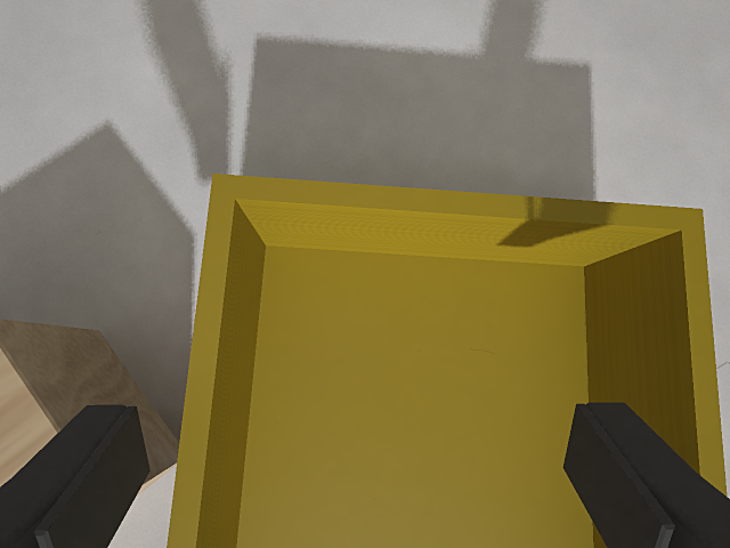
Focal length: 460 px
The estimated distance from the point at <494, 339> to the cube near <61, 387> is 14 cm.
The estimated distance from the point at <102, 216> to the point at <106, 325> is 4 cm.
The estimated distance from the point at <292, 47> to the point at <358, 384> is 14 cm.
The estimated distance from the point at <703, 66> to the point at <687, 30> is 2 cm.
